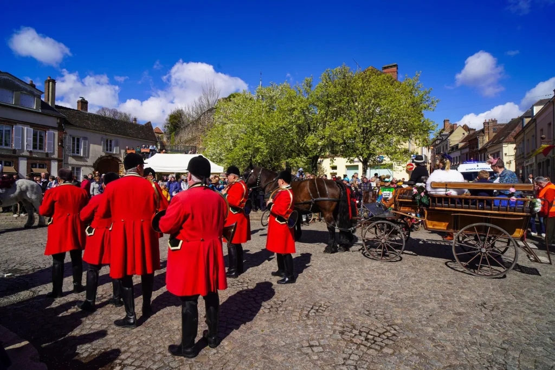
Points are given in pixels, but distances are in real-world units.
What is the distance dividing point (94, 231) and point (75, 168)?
34.2 metres

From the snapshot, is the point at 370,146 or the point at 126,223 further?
the point at 370,146

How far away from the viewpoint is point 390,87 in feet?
73.4

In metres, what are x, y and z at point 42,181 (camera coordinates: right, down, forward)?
(-11.50, -0.17, 15.66)

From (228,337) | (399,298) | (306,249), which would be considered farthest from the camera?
(306,249)

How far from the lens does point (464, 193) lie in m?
6.40

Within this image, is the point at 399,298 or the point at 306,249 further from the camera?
the point at 306,249

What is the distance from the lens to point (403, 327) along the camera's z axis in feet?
13.3

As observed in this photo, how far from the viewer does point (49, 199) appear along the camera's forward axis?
475cm

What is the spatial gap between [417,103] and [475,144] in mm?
41806

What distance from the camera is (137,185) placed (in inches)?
153

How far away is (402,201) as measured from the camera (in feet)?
23.7

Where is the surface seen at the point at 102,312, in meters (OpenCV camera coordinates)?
(-2.41, 1.75, 4.43)

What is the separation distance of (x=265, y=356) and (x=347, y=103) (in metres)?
20.8

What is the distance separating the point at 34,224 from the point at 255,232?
869 cm

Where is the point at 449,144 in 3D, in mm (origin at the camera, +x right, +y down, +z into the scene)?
(39026, -9186, 73000)

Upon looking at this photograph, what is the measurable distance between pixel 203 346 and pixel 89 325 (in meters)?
1.62

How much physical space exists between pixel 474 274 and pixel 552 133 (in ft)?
87.6

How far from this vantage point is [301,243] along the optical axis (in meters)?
9.42

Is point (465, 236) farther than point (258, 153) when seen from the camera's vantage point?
No

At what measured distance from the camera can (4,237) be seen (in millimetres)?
9797

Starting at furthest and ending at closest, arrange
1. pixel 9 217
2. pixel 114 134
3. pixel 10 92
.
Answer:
pixel 114 134
pixel 10 92
pixel 9 217

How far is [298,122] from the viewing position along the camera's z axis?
74.6ft
